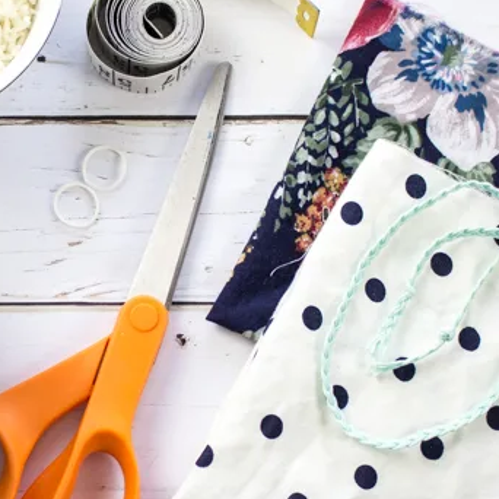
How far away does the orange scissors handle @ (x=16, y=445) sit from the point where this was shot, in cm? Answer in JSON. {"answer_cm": 50.6}
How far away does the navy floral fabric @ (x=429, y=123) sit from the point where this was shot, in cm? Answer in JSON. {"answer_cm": 53.8}
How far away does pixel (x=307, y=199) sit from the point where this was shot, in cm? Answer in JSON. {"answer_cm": 53.6}
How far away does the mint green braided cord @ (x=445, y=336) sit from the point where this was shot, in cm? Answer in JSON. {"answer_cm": 50.1}
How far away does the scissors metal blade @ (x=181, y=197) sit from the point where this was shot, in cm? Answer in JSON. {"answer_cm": 53.1}
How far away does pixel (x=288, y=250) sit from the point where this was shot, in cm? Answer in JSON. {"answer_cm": 53.7}
